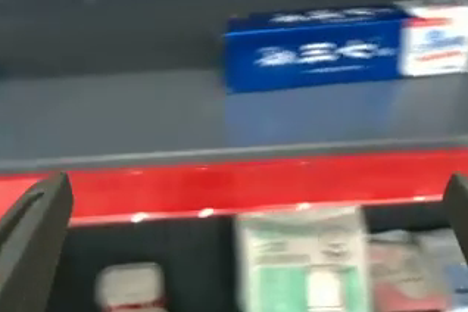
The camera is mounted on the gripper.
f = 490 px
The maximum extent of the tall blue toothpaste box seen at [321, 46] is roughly 5.8 inches.
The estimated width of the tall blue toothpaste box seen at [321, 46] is 2.4 inches.
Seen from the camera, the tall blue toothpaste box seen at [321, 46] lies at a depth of 15.4 inches.
